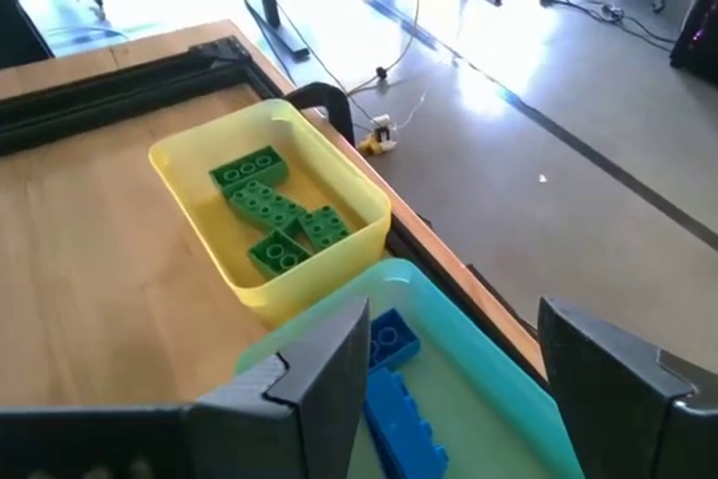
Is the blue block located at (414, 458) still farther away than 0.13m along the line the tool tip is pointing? No.
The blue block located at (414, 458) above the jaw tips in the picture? No.
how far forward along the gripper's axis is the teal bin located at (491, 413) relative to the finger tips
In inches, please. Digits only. 5.2
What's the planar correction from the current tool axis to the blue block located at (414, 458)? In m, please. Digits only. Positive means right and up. (-0.013, -0.129)
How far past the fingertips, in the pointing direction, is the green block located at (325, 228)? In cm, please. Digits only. 24.7
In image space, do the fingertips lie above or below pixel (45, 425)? Above.
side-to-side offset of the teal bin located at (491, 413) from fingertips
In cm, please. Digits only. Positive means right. +3.8
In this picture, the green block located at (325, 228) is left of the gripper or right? left
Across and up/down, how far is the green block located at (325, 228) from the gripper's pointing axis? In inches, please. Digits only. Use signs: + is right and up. (-3.5, -2.4)
